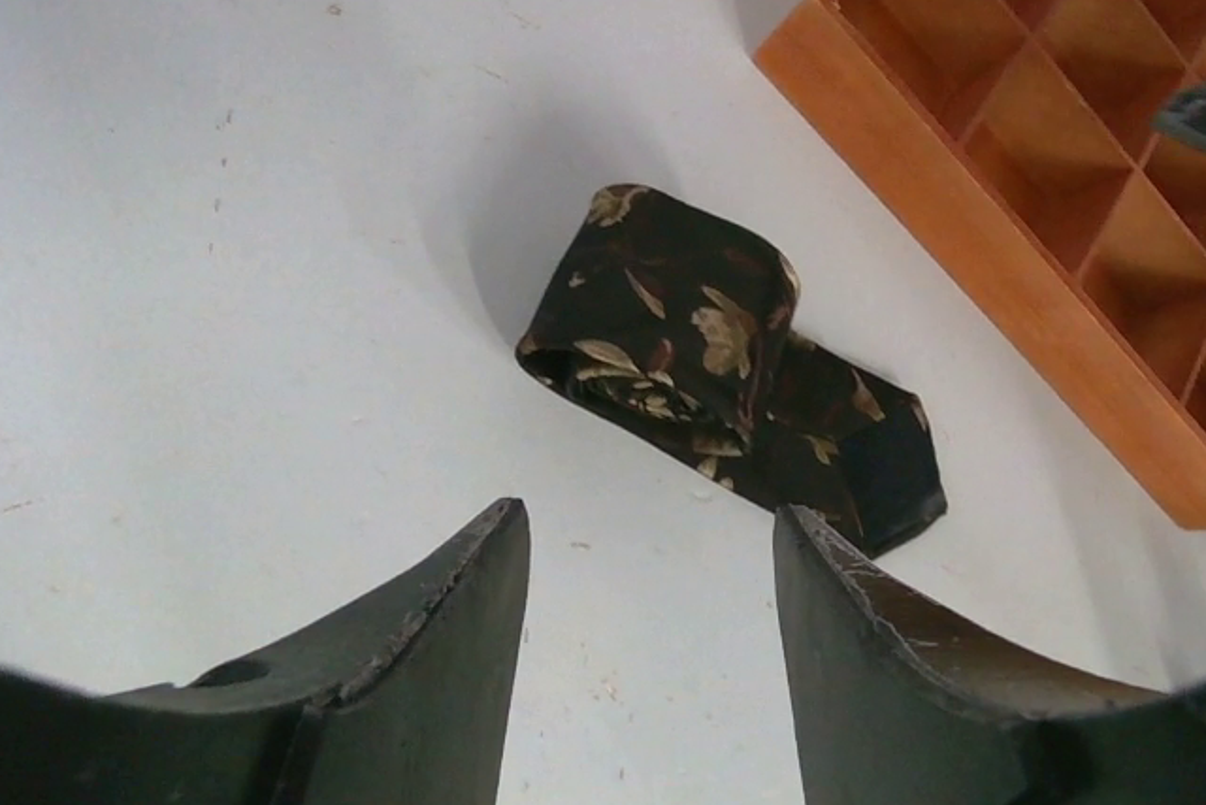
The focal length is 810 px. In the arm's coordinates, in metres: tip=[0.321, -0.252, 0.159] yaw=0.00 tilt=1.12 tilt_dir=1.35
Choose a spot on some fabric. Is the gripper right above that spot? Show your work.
Fabric: pixel (660, 344)
Spot straight below the gripper: (471, 549)
Offset right in the picture: about 0.040 m
Offset up in the picture: about 0.061 m
Picture right, in the arm's axes = (cos(yaw), sin(yaw)) = (cos(0.00), sin(0.00)) = (1.000, 0.000)
Picture up, in the arm's axes = (-sin(yaw), cos(yaw)) = (0.000, 1.000)
Move = offset right * picture right + offset up * picture up = 0.040 * (1.000, 0.000) + 0.061 * (0.000, 1.000) = (0.040, 0.061) m
Goal = tip + move = (0.321, -0.252) + (0.040, 0.061) = (0.361, -0.191) m
Distance to move = sqrt(0.040^2 + 0.061^2) = 0.073 m
Lined up (within 0.02 m)? 0.073 >= 0.02, so no
